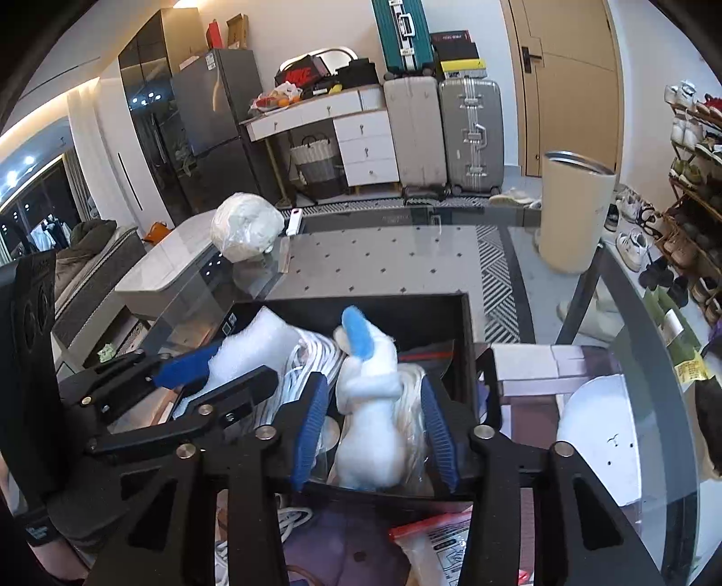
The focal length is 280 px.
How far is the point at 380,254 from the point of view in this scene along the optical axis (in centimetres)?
35.2

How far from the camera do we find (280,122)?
138.4cm

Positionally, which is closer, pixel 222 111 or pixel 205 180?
pixel 222 111

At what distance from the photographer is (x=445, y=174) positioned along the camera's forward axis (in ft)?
4.780

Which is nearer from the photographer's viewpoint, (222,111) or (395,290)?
(395,290)

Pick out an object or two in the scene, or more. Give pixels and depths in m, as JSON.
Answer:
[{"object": "black box", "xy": [406, 311], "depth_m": 0.177}, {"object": "white plush toy", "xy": [375, 424], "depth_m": 0.128}, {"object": "cream tumbler", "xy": [576, 212], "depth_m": 0.202}]

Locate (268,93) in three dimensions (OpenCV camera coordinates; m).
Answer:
(-0.718, -1.492, 1.337)

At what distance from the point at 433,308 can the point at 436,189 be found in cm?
159.6

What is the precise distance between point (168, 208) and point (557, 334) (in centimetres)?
319.1

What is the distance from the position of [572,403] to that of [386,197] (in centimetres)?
167.5

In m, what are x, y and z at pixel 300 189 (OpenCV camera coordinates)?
(-0.567, -0.941, 1.922)

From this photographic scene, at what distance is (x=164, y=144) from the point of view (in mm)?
1587

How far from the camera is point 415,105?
119.0 centimetres

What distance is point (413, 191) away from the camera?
1.583 metres

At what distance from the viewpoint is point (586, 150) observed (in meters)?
1.334

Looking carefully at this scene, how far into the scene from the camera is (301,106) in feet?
4.250

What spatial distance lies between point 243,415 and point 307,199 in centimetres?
206.7

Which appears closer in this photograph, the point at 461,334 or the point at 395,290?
the point at 461,334
